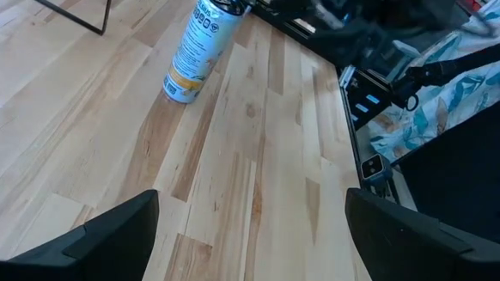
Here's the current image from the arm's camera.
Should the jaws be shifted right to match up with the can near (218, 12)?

No

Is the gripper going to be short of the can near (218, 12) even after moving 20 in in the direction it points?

No

